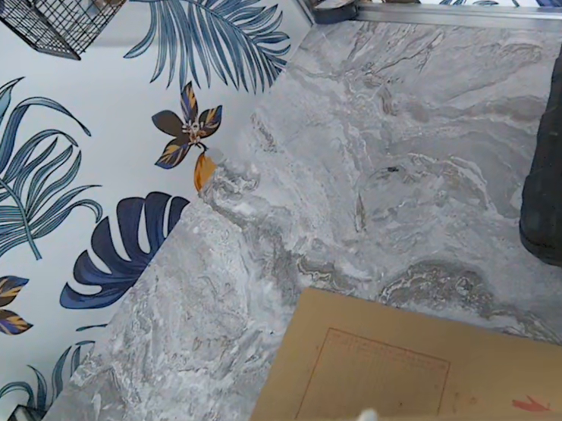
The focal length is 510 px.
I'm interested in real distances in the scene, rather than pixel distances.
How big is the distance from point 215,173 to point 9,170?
264 mm

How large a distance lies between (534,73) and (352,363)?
1.247 feet

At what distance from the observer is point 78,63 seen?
706mm

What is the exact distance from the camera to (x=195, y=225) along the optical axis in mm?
773

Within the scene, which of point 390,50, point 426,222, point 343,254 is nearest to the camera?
point 426,222

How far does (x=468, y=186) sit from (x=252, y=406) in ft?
1.057

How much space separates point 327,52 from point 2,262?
533mm

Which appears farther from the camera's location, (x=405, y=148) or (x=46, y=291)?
(x=46, y=291)

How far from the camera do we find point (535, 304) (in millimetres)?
442

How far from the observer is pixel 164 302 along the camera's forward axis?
0.724 meters

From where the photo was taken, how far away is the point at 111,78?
0.739 m

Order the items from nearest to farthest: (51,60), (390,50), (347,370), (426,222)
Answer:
1. (347,370)
2. (426,222)
3. (51,60)
4. (390,50)

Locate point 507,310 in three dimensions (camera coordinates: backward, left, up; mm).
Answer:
(-454, -211, -86)

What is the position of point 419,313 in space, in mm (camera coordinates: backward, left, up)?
(-502, -141, -96)

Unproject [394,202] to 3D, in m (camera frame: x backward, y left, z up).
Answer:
(-0.591, -0.136, 0.010)

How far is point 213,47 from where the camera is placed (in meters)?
0.825

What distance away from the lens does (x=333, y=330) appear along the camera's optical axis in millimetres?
549

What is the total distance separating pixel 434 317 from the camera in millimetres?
490

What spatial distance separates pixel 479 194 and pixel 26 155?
0.561 m

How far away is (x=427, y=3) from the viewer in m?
0.754

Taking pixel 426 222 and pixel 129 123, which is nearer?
pixel 426 222

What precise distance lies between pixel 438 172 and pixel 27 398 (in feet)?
2.079

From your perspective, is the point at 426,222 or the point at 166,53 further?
the point at 166,53
